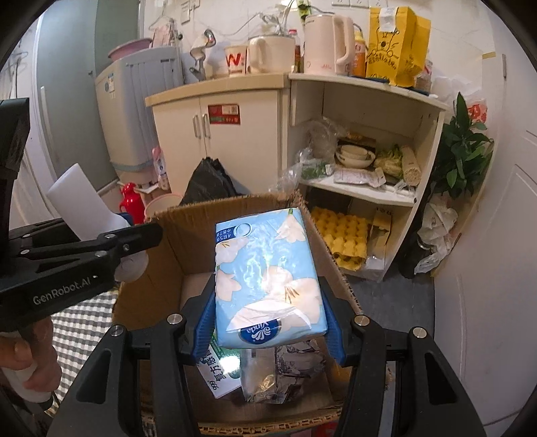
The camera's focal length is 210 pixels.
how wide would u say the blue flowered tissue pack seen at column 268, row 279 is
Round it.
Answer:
2 inches
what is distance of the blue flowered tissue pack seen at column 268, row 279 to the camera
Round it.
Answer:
4 inches
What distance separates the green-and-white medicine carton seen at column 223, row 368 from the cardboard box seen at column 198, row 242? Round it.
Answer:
8 inches
